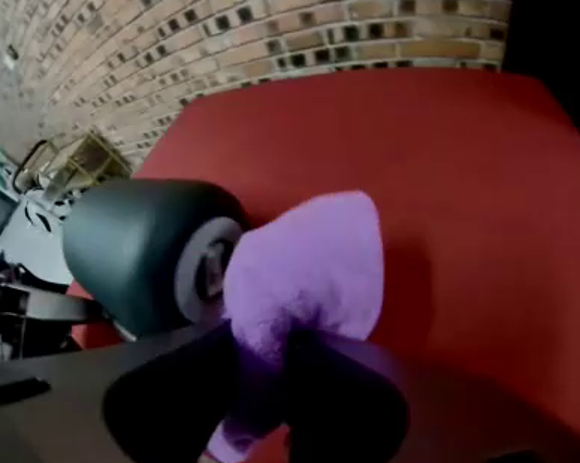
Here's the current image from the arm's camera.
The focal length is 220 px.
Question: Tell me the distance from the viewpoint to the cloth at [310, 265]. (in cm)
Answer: 9.9 cm

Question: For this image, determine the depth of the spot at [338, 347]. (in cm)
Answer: 7.8 cm

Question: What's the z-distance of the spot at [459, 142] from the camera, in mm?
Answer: 242 mm

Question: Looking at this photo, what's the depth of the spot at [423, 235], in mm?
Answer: 209 mm

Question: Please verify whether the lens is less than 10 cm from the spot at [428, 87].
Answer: nope

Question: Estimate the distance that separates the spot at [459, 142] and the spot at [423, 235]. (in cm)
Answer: 14.7 cm

